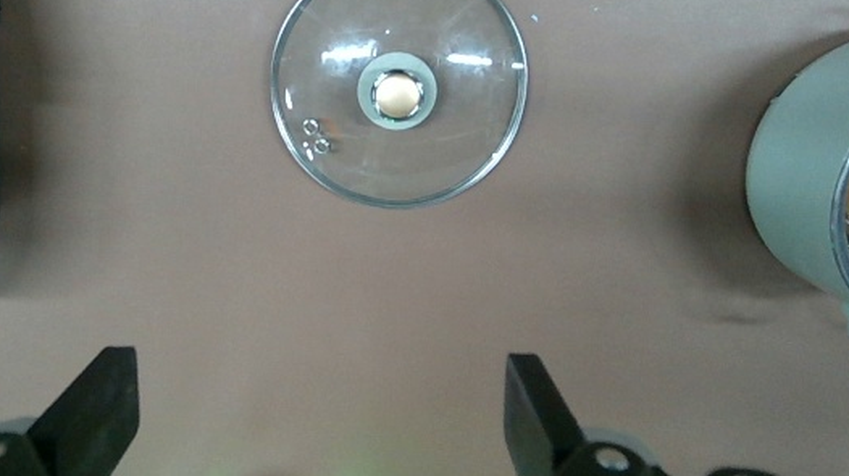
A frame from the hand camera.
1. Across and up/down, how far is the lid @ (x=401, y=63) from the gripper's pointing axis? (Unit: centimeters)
right 4.5 cm, then up 10.5 cm
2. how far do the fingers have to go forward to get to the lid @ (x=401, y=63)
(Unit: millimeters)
405 mm
